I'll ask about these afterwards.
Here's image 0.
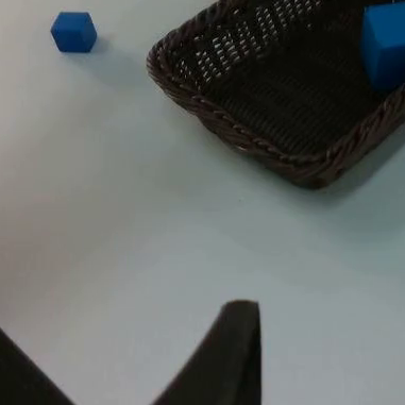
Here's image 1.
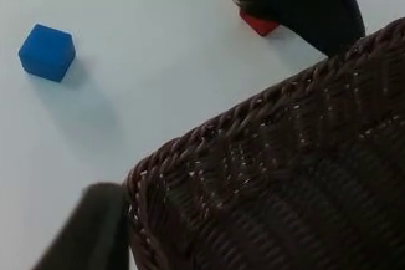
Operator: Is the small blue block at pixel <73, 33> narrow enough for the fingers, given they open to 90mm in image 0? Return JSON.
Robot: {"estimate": true}
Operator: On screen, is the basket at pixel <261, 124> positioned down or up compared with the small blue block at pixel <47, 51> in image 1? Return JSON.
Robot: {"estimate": "down"}
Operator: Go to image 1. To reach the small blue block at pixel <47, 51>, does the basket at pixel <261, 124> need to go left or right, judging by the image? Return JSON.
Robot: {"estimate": "left"}
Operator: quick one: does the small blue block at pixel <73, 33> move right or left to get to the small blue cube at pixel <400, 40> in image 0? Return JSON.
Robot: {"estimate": "right"}
